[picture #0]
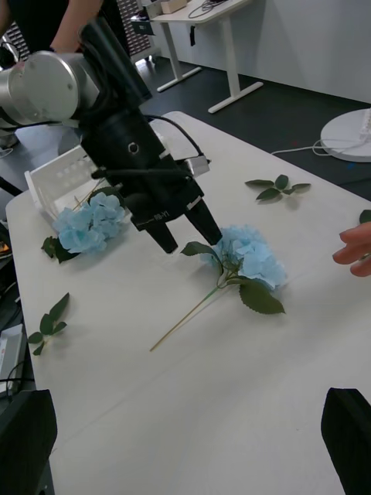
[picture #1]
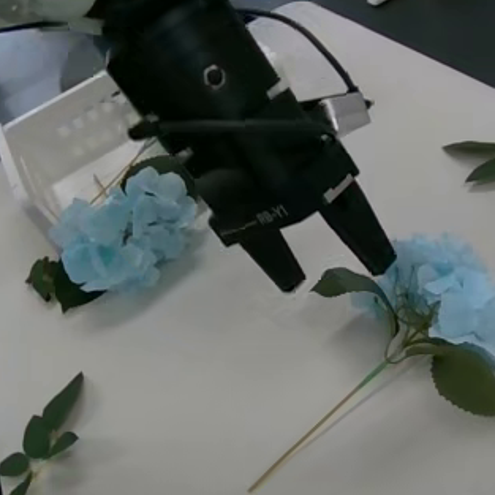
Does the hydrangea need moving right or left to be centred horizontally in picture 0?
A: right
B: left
A

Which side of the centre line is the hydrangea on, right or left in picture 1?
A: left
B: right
A

